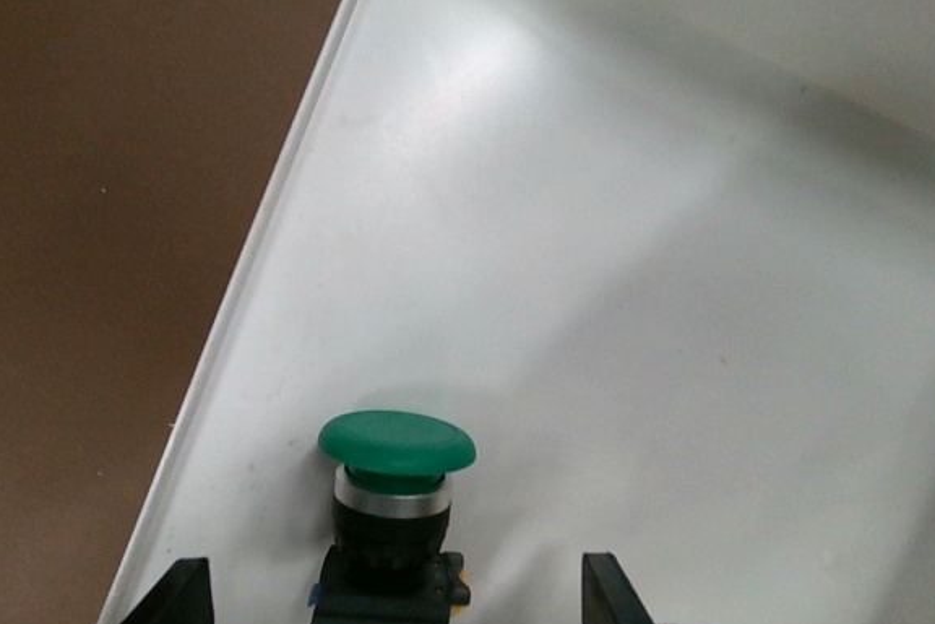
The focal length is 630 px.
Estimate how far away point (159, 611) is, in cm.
12.3
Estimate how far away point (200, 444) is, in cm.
17.6
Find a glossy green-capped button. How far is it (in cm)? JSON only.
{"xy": [393, 450], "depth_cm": 14.7}
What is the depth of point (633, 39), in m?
0.172
